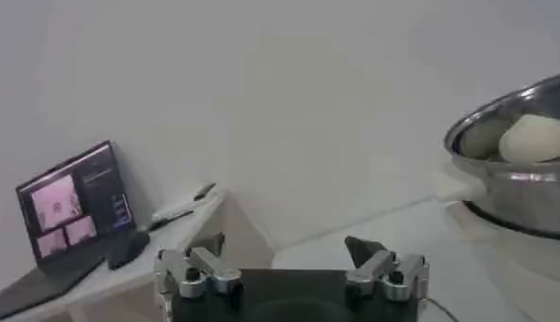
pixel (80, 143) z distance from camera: 851 mm
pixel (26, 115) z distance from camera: 856 mm
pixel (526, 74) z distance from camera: 632 mm
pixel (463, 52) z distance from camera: 641 mm
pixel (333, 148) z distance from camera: 739 mm
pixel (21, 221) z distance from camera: 946 mm
